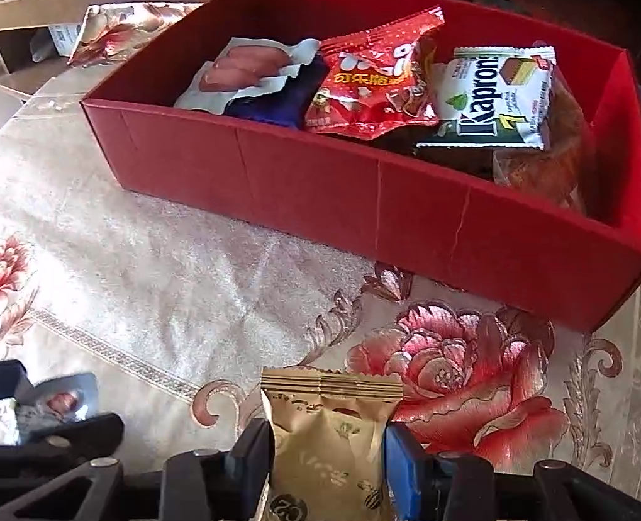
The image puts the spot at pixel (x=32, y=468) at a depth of 10.5 cm.
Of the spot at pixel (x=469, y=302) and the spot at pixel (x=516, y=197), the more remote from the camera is the spot at pixel (x=469, y=302).
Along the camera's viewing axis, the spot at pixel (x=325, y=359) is 20.0 cm out.
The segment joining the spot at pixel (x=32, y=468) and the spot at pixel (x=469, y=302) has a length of 19.0 cm.
